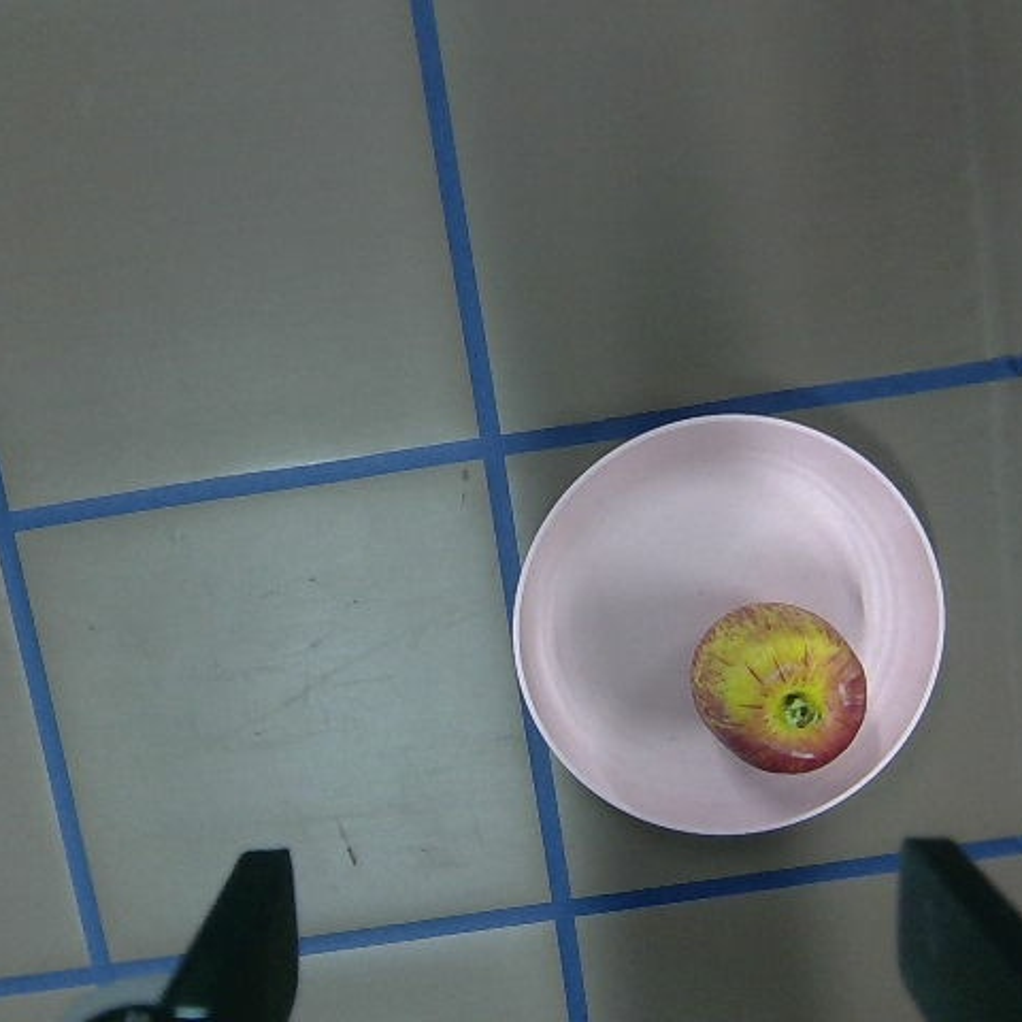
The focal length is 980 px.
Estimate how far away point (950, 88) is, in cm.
44.7
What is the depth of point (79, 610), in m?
0.485
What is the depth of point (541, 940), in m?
0.508
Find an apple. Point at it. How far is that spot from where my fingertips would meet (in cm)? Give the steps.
Where the fingertips would meet: pixel (588, 868), depth ≈ 16.0 cm
Apple: pixel (778, 686), depth ≈ 41.2 cm
Ahead = object depth − fingertip depth = 41.2 − 16.0 = 25.2 cm
Right of the fingertips ≈ 9.8 cm
Down from the fingertips ≈ 1.6 cm
Distance = √(ahead² + right² + down²) = √(25.2² + 9.8² + 1.6²) = 27.1 cm
